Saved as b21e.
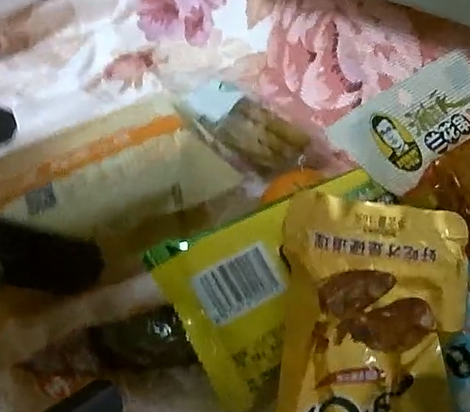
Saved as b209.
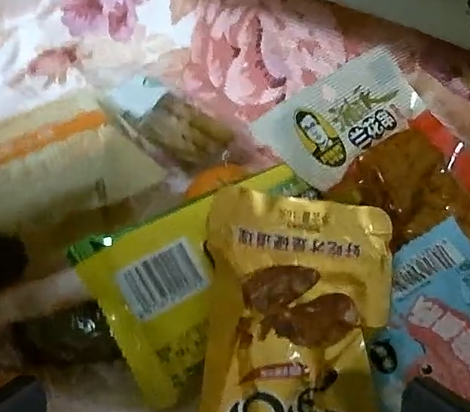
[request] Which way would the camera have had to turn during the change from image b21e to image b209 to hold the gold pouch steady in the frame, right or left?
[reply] left
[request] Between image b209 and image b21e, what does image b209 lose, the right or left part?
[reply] left
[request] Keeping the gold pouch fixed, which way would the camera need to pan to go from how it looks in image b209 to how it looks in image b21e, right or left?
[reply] left
